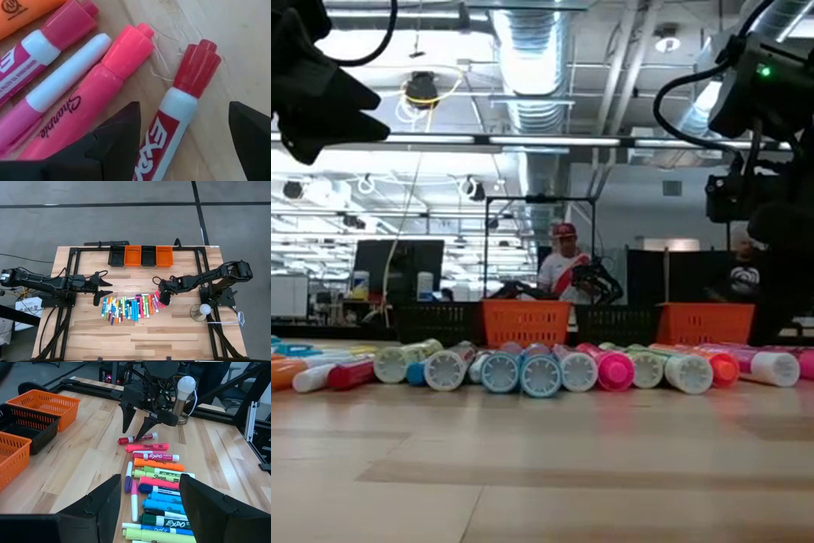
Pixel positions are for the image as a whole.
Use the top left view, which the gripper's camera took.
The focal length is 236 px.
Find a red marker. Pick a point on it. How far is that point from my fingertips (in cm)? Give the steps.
Where the fingertips would meet: pixel (184, 108), depth ≈ 10.9 cm
Red marker: pixel (179, 104), depth ≈ 11.3 cm
Ahead = object depth - fingertip depth = 11.3 - 10.9 = 0.4 cm
Right of the fingertips ≈ -0.2 cm
Down from the fingertips ≈ -0.1 cm
Total distance = √(ahead² + right² + down²) = √(0.4² + (-0.2)² + (-0.1)²) = 0.5 cm
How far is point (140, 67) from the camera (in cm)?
12.8
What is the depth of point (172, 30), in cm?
13.0
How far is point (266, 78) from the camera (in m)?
0.13
